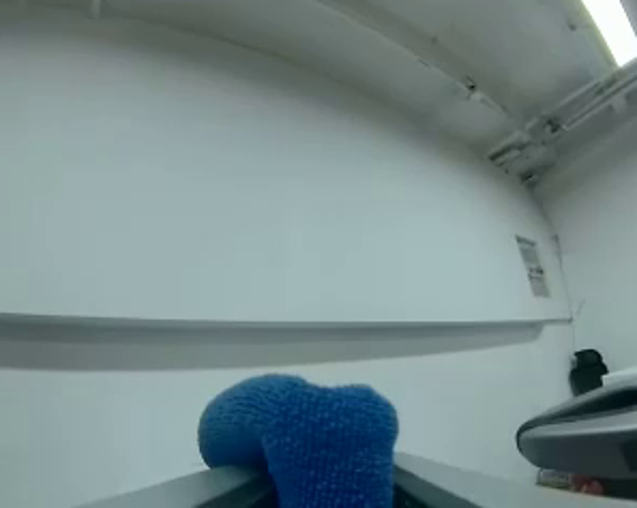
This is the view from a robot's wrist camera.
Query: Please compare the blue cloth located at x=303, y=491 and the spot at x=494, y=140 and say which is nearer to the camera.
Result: the blue cloth located at x=303, y=491
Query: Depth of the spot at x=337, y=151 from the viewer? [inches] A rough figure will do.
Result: ~71 inches
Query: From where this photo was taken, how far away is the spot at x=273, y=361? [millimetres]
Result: ~1284 millimetres
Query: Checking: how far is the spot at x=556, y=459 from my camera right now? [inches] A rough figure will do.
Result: ~6 inches
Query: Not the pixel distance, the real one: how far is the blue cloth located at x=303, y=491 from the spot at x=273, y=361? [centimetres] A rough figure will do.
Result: ~129 centimetres
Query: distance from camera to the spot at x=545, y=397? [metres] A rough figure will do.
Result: ~2.09 metres
